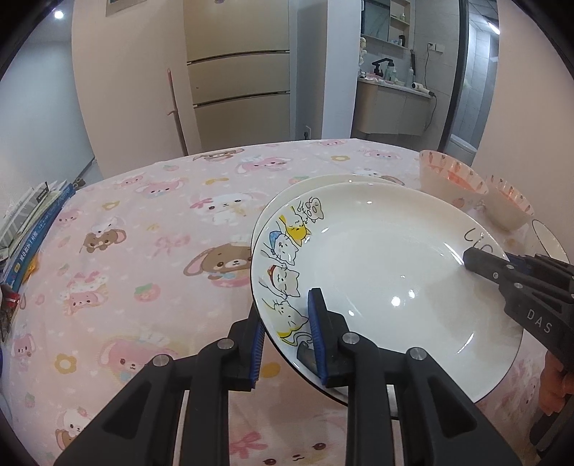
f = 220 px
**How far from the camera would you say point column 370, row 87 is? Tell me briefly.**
Approximately 1152 millimetres.

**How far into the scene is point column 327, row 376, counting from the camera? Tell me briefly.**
Depth: 64 millimetres.

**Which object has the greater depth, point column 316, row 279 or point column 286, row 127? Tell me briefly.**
It would be point column 286, row 127.

